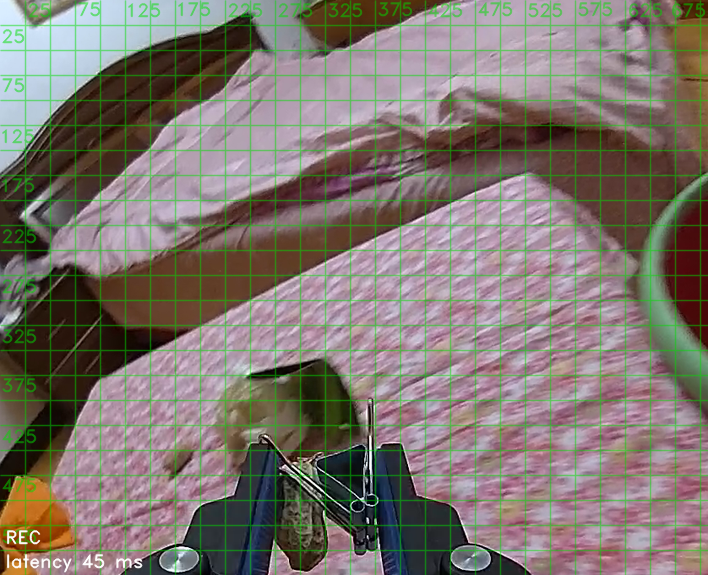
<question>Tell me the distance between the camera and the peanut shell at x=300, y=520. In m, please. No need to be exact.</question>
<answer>Approximately 0.1 m.</answer>
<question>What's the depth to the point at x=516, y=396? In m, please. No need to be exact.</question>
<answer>I'd say 0.3 m.</answer>
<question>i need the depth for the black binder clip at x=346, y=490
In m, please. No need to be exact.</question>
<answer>Estimated at 0.1 m.</answer>
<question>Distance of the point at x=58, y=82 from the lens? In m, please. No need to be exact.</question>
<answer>It's about 2.0 m away.</answer>
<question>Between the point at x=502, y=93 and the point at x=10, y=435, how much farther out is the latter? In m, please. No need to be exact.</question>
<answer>It's 1.0 m deeper.</answer>
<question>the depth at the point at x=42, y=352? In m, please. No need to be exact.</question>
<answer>It's roughly 1.6 m from the lens.</answer>
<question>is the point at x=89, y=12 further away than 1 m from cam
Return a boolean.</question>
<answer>True</answer>
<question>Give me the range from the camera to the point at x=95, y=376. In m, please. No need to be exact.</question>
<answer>Approximately 1.8 m.</answer>
